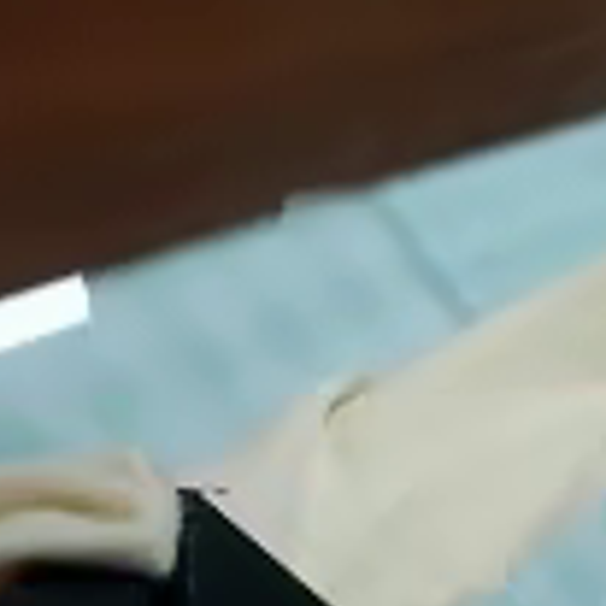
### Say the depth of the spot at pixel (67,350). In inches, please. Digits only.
31.8

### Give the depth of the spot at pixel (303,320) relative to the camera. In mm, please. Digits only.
915

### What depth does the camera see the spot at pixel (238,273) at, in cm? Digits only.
91.0

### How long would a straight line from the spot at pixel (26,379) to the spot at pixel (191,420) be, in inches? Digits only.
4.0

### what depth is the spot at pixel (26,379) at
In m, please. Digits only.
0.781

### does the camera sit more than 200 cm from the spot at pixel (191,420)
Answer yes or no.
No

